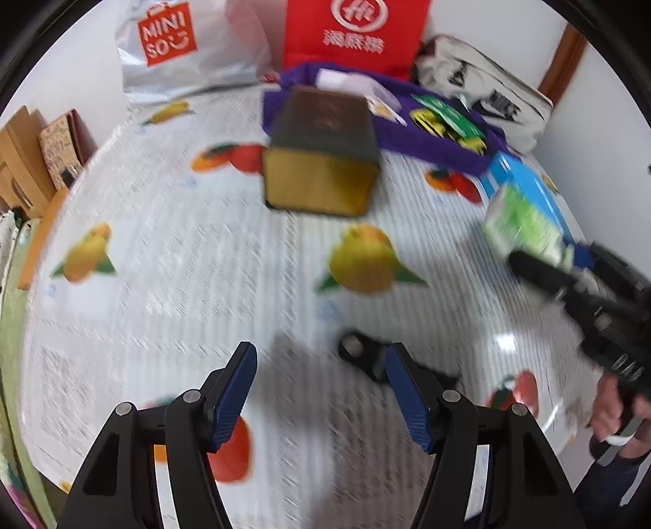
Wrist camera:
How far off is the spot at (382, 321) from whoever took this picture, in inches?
approx. 6 inches

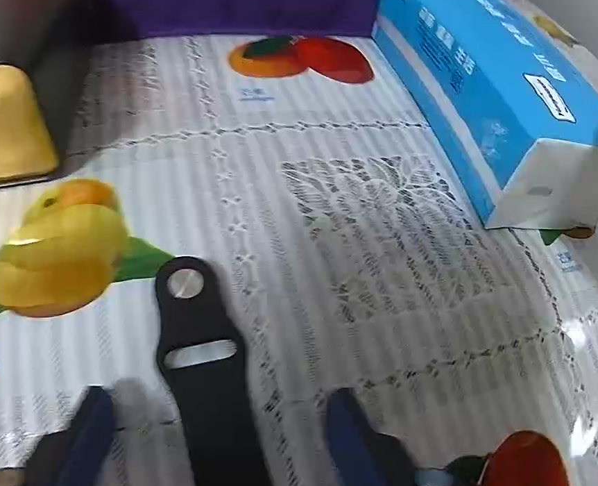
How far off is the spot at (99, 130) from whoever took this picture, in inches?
approx. 7 inches

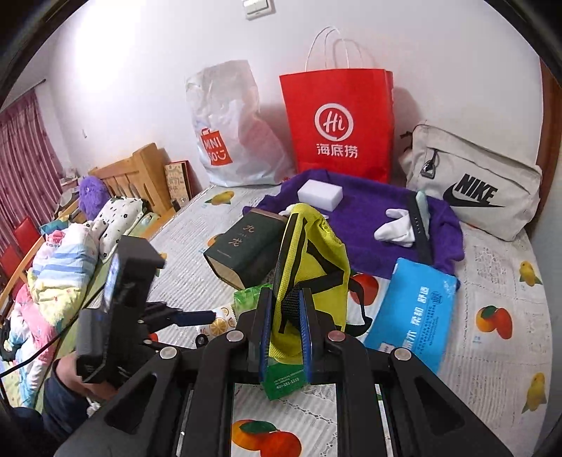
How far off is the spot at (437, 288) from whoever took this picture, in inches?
approx. 8 inches

